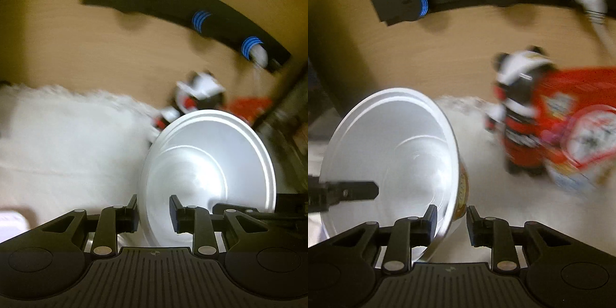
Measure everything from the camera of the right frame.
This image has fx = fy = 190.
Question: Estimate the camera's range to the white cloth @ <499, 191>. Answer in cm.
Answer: 36.2 cm

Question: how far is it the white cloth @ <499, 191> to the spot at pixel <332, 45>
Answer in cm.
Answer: 54.1 cm

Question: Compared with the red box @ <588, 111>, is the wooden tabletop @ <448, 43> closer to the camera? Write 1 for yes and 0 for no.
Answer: 0

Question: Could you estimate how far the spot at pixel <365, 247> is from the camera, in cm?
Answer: 6.1 cm

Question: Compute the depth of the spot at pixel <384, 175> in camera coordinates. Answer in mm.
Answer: 171 mm

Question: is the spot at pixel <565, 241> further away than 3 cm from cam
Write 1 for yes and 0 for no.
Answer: 1

